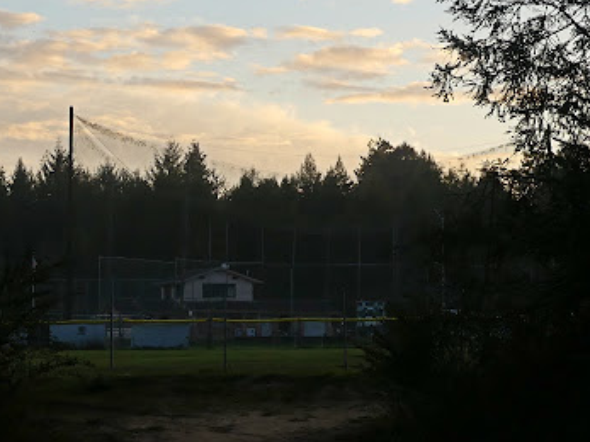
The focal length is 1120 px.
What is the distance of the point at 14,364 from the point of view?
519 inches

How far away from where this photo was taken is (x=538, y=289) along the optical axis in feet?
36.2

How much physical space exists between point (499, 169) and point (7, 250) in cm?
571

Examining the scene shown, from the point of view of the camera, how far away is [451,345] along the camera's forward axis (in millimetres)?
13535

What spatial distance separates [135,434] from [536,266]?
274 inches

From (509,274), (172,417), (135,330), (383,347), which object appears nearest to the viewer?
(509,274)

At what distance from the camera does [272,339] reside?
152 feet

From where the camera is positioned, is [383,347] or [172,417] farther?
[172,417]

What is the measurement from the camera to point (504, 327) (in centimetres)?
1206

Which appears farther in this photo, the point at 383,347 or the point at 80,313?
the point at 80,313

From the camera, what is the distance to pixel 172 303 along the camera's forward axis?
47892 mm

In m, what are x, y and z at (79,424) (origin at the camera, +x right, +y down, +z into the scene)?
(-3.25, 3.06, 16.90)

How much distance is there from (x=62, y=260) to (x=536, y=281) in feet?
17.4

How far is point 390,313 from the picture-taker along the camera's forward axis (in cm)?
1583

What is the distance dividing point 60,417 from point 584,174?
32.7ft

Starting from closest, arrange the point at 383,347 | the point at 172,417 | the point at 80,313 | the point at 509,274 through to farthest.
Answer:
1. the point at 509,274
2. the point at 383,347
3. the point at 172,417
4. the point at 80,313

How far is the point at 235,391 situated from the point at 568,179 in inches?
508

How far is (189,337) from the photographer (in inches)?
1707

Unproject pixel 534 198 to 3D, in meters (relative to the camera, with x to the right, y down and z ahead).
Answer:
(2.52, -0.24, 11.71)

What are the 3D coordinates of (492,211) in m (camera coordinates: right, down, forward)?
(2.11, -0.10, 11.97)

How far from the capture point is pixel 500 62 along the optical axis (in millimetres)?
12788

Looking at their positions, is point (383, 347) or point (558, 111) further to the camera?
point (383, 347)

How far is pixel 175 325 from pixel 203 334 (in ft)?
18.4
